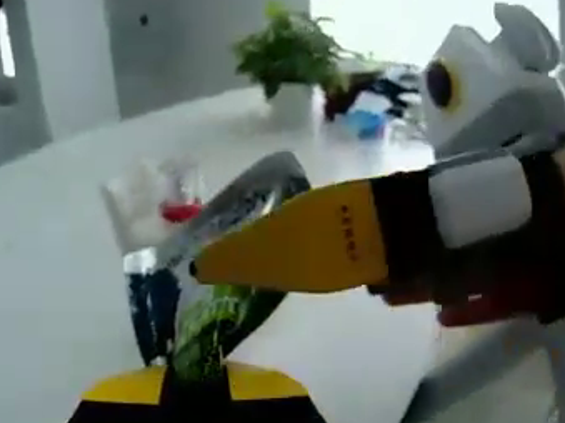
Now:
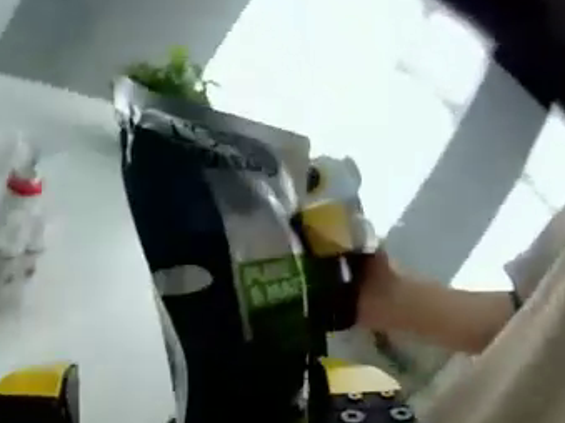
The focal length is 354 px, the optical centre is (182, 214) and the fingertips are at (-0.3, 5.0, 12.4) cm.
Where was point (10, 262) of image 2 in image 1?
[196, 288]
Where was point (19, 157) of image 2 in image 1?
[159, 188]
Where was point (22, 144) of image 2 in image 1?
[158, 173]
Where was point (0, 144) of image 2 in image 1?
[131, 185]
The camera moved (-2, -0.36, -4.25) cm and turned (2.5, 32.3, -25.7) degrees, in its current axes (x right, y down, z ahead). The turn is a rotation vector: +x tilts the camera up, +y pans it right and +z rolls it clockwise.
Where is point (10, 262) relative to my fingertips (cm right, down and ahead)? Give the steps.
In image 1: (196, 288)
Lens distortion: too large to triangulate
Depth ≈ 30.5 cm
Right of the camera ≈ -16.3 cm
Down from the camera ≈ 4.5 cm
Offset = (right, down, depth) - fingertips = (-16.3, 4.5, 30.5) - (-0.3, 5.0, 12.4) = (-16.0, -0.5, 18.1) cm
Between the fingers? no
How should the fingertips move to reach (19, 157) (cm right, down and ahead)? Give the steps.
In image 1: (159, 188)
Lens distortion: too large to triangulate
Depth ≈ 31.3 cm
Right of the camera ≈ -15.8 cm
Down from the camera ≈ -5.6 cm
Offset = (right, down, depth) - fingertips = (-15.8, -5.6, 31.3) - (-0.3, 5.0, 12.4) = (-15.5, -10.6, 18.9) cm
Between the fingers? no
